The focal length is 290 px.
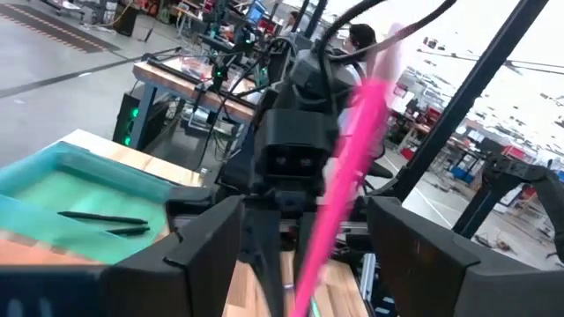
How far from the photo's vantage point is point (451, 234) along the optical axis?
74mm

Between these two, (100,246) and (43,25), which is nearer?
(100,246)

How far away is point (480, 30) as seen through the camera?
4132mm

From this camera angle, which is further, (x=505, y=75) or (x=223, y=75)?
(x=505, y=75)

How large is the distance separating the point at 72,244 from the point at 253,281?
1.011 feet

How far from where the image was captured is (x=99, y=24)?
4702 millimetres

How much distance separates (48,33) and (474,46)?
5.862 meters

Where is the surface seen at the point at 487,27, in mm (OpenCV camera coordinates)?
(2954, -1939, 4092)

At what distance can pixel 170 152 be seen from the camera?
7.623 feet

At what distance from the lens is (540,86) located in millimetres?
3895

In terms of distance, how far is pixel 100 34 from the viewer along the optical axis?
445.6 cm

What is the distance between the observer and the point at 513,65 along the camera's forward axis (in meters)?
3.938

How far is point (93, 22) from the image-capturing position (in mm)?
4650

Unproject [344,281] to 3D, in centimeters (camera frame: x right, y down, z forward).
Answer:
(14.2, 28.4, 67.3)

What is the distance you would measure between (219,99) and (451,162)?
451.8 cm

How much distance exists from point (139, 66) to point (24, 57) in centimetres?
220.0

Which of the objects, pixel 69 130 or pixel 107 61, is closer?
pixel 69 130
